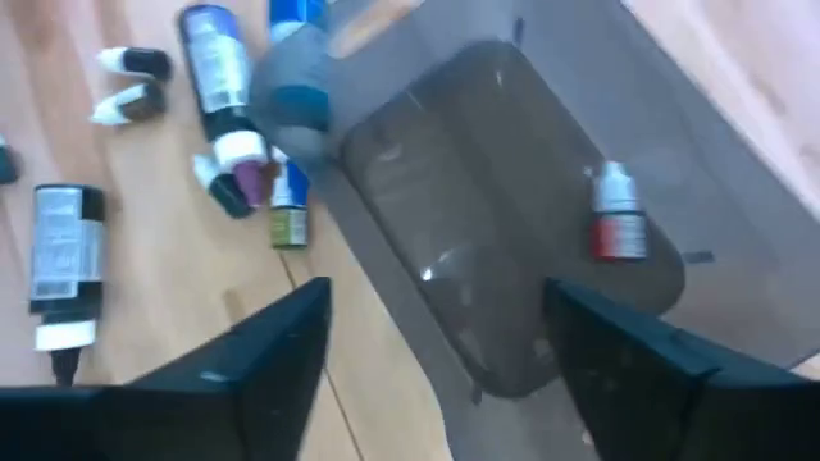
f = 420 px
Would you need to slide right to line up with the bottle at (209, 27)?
no
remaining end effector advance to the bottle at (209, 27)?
about 0.165 m
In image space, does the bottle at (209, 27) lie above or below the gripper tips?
above
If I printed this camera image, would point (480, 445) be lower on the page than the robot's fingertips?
yes
